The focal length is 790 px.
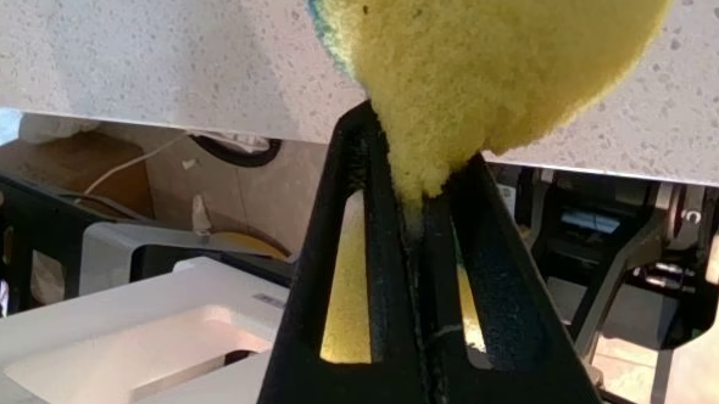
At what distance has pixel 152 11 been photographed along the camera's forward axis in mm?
417

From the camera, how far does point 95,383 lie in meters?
0.373

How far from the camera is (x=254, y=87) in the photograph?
39.8 centimetres

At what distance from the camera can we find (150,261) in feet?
1.738

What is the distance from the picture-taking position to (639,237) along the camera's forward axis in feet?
3.421

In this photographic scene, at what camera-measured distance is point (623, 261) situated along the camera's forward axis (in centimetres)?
102.2

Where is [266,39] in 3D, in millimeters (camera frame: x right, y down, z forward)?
(-46, -79, 380)

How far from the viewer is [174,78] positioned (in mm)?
429

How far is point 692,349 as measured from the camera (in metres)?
1.085

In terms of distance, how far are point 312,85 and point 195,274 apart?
0.168 meters

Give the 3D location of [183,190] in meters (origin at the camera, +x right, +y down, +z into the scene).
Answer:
(-0.426, -0.028, 1.887)

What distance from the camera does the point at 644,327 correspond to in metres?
1.135

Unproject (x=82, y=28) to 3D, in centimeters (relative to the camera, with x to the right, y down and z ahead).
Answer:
(-16.5, -10.3, 45.6)
